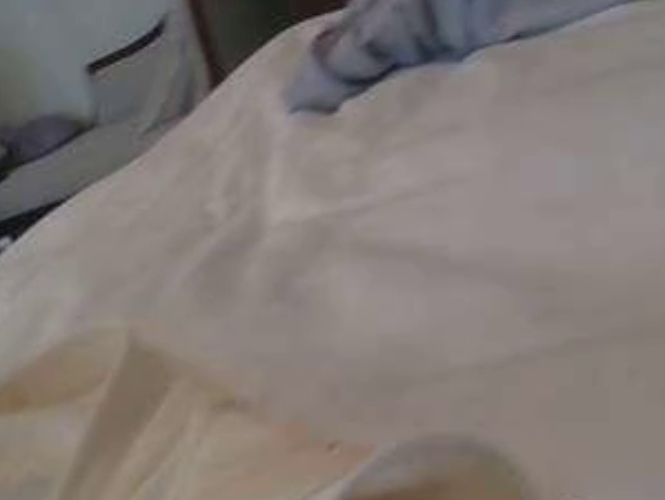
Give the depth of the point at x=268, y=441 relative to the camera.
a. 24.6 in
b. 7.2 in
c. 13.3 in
c. 13.3 in
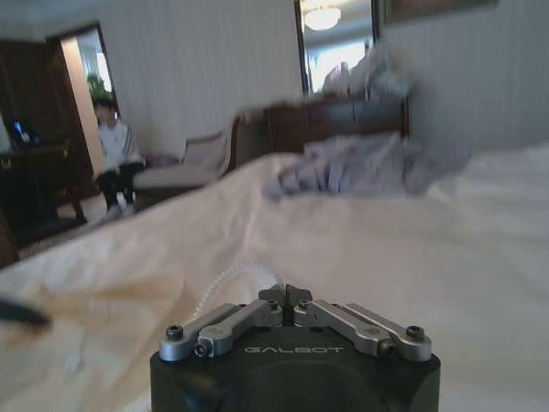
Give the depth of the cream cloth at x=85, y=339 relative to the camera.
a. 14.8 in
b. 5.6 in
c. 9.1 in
a. 14.8 in
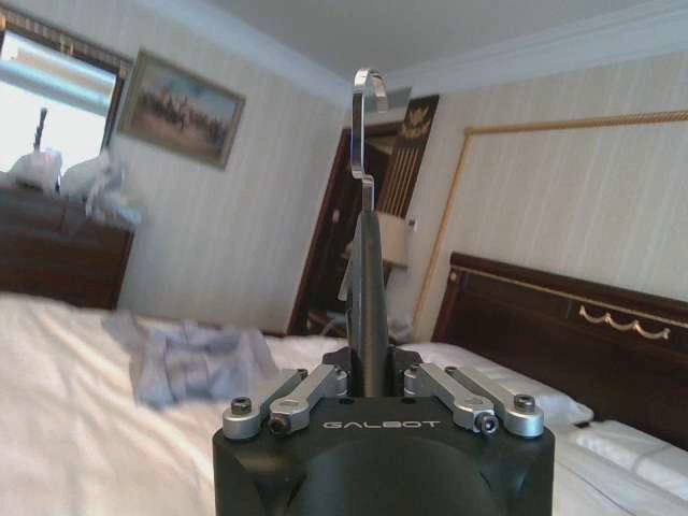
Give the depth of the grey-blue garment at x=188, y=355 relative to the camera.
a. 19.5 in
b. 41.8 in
b. 41.8 in
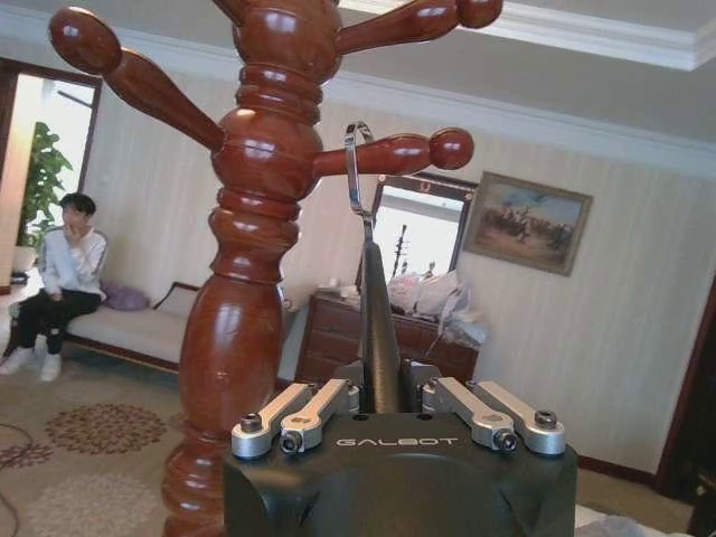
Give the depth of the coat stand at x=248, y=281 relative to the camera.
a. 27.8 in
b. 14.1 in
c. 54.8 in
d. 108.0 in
b. 14.1 in
